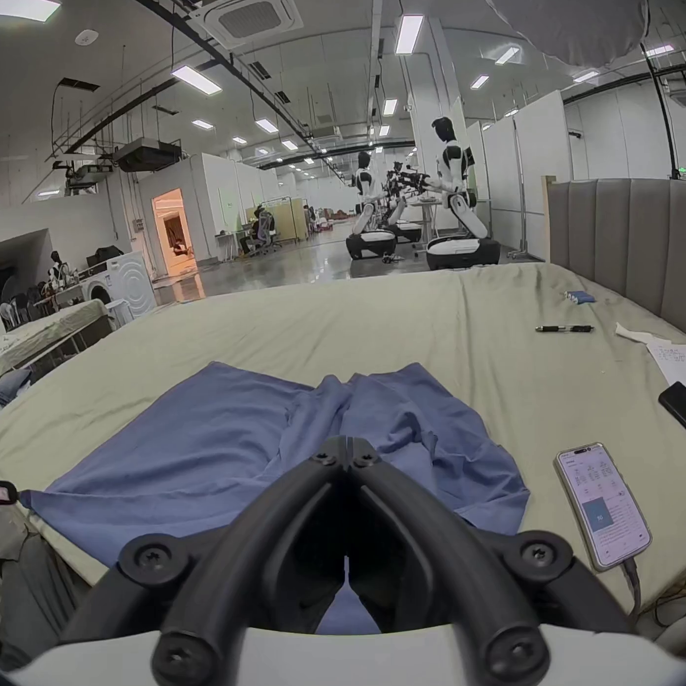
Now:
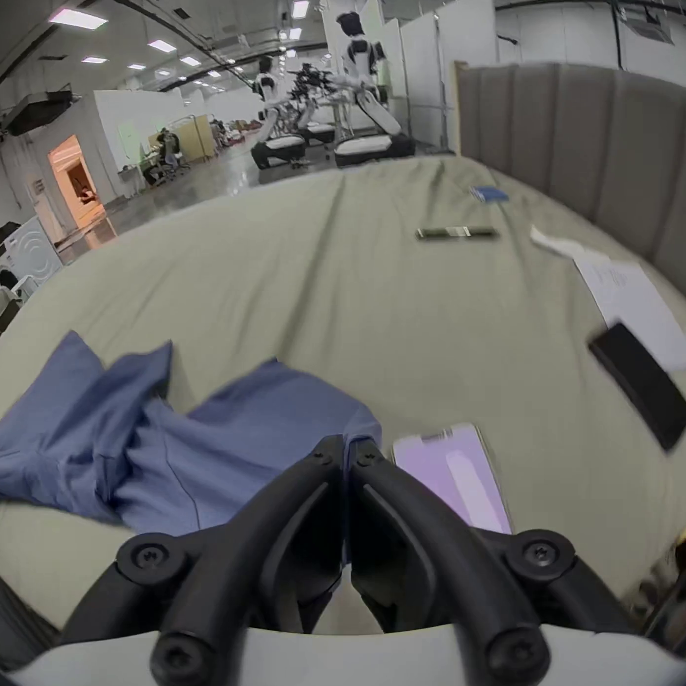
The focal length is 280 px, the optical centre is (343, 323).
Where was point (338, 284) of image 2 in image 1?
[490, 359]
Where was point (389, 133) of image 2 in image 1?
[478, 237]
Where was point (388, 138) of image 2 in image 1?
[476, 242]
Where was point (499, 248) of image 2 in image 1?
[594, 337]
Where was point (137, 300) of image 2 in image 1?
[298, 348]
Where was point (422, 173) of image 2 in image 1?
[525, 279]
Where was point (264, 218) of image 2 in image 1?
[404, 304]
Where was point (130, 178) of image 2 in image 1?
[225, 243]
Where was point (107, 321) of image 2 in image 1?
[266, 359]
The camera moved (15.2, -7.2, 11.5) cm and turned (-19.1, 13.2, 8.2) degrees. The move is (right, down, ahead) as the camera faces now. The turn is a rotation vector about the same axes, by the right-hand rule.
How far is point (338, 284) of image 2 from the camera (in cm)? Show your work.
Same point in image 1: (490, 359)
Lens distortion: too large to triangulate
Depth ≈ 36.6 cm
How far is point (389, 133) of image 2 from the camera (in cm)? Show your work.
Same point in image 1: (478, 237)
Lens distortion: too large to triangulate
Depth ≈ 208.2 cm
